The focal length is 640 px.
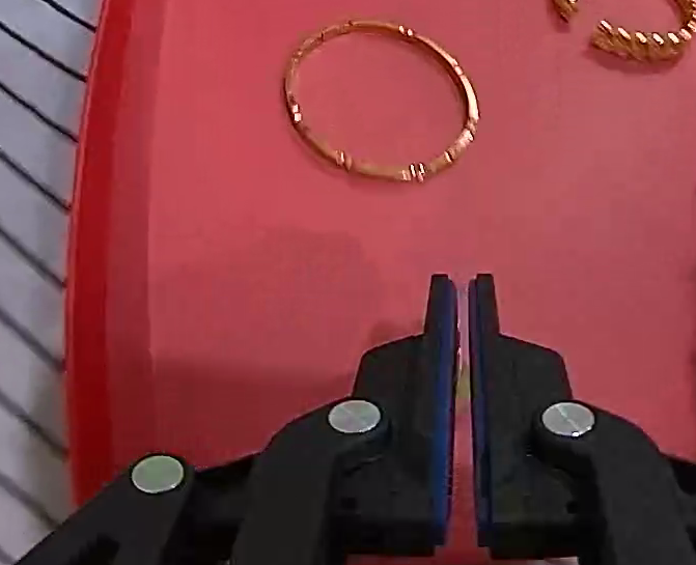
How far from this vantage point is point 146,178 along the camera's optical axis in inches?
6.84

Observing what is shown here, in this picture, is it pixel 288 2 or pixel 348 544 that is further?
pixel 288 2

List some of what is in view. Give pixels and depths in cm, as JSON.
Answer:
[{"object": "red tray", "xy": [119, 117], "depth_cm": 15.2}]

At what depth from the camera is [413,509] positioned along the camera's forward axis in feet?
0.246

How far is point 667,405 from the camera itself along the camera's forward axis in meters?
0.154

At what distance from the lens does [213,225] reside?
0.563 ft

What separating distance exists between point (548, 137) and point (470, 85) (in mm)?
29

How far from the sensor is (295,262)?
0.168 metres

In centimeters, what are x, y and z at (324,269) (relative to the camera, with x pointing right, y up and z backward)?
(-0.6, 0.3, -16.8)

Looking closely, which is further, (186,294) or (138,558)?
(186,294)

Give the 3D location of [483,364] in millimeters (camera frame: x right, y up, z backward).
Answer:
(20, -13, -97)

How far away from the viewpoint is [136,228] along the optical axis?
0.528 ft

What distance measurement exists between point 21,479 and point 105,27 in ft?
0.384

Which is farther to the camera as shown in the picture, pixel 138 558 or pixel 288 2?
pixel 288 2

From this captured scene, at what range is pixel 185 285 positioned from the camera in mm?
166

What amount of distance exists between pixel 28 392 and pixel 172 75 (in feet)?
0.344

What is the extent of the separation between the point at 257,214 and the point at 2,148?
89 millimetres

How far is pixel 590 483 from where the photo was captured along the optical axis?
0.071 m
